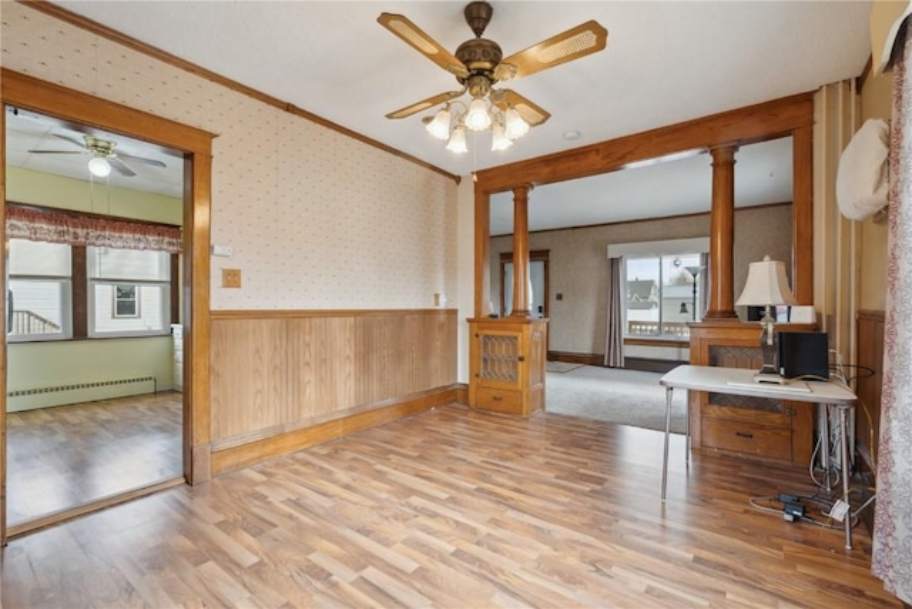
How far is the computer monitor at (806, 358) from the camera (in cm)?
232.4
